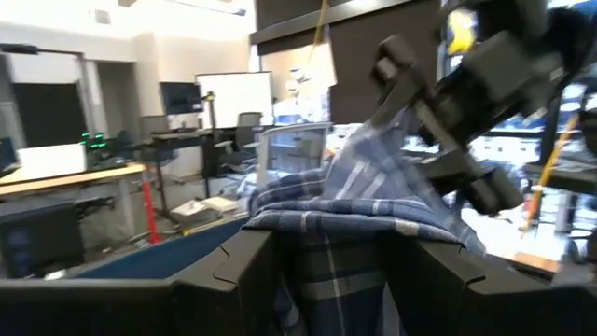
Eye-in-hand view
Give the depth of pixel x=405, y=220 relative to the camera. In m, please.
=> 0.080 metres.
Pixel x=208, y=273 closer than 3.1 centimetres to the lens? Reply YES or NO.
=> NO.
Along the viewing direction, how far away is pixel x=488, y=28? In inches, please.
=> 10.3 inches.
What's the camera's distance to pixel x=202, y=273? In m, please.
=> 0.061 metres.
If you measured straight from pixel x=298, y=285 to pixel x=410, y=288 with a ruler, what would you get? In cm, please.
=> 3.3 centimetres.
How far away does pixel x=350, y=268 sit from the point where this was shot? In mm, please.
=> 92 millimetres.
